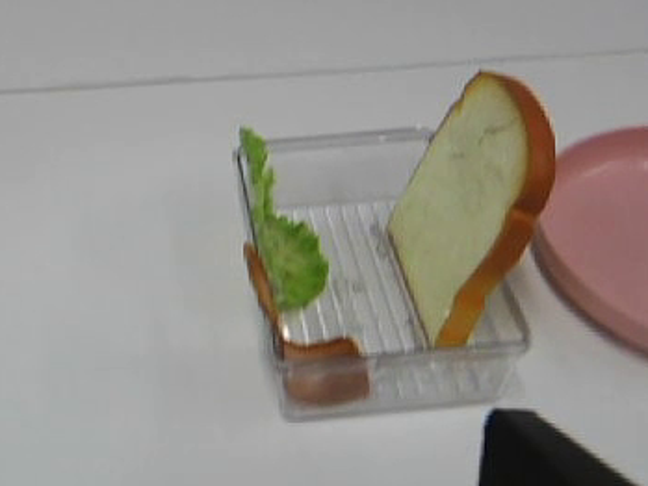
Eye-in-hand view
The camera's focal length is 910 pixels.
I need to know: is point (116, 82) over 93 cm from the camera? no
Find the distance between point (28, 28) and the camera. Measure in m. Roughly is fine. I'd say 0.78 m.
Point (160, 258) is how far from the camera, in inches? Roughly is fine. Roughly 23 in from the viewpoint.
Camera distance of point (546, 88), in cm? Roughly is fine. Somewhere near 75 cm.
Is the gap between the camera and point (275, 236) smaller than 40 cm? no
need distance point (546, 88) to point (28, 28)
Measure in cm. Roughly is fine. They're about 44 cm apart.
